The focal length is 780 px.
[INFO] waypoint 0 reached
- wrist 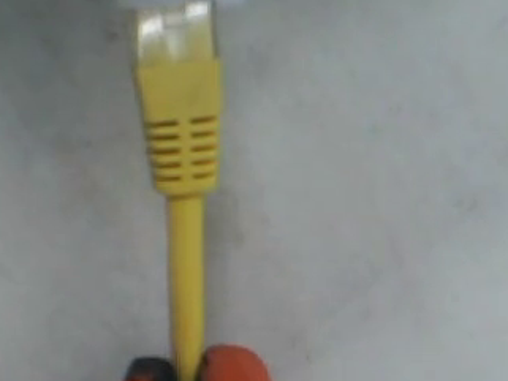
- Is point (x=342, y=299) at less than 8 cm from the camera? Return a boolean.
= false
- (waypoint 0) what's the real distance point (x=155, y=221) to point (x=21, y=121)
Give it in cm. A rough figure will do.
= 3
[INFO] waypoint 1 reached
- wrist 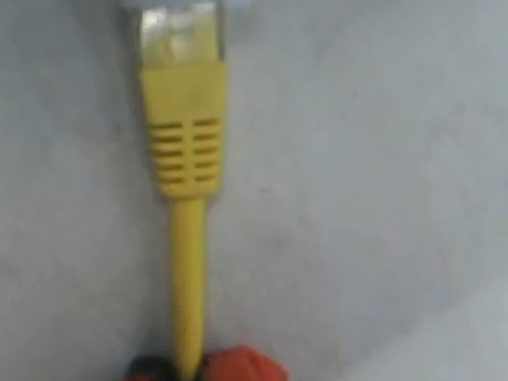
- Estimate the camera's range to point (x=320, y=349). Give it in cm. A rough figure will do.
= 13
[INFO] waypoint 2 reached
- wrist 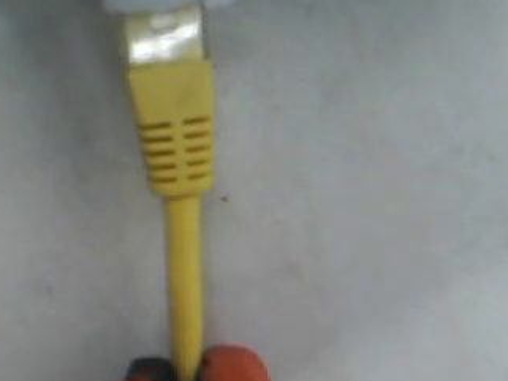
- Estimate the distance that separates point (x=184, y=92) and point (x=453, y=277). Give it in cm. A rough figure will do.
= 7
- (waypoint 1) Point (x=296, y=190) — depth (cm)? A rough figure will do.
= 12
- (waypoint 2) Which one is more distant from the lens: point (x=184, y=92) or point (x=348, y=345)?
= point (x=348, y=345)
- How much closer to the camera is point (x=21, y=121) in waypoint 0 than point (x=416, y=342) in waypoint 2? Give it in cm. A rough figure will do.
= 2
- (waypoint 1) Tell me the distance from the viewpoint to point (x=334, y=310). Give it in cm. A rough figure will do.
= 13
